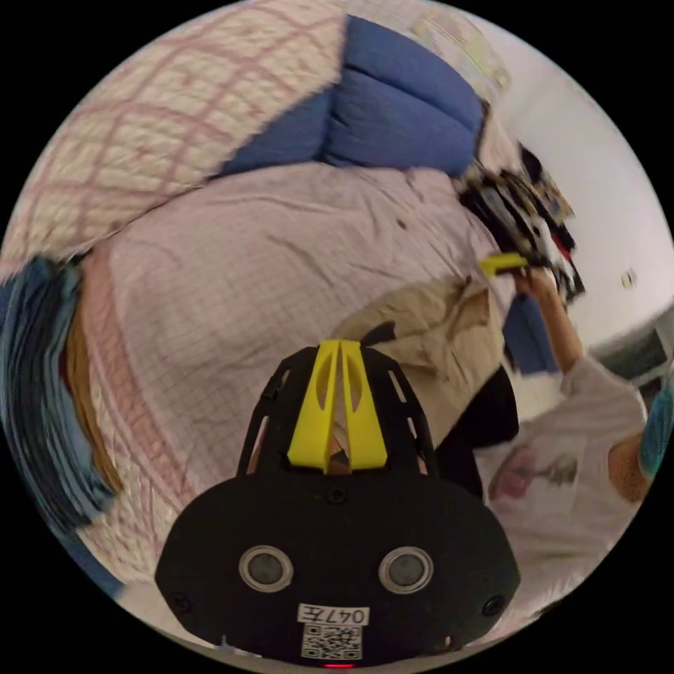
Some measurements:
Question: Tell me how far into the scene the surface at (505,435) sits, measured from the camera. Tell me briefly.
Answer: The camera is 50.5 cm from the surface at (505,435).

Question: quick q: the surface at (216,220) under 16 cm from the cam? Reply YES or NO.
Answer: NO

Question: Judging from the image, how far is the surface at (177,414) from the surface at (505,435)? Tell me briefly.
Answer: About 91.0 cm apart.

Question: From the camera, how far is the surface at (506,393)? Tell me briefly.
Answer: Roughly 49.1 cm.

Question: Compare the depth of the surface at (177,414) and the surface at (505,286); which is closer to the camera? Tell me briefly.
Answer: The surface at (177,414), I think.

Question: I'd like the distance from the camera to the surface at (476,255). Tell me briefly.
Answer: I'd say 65.3 cm.

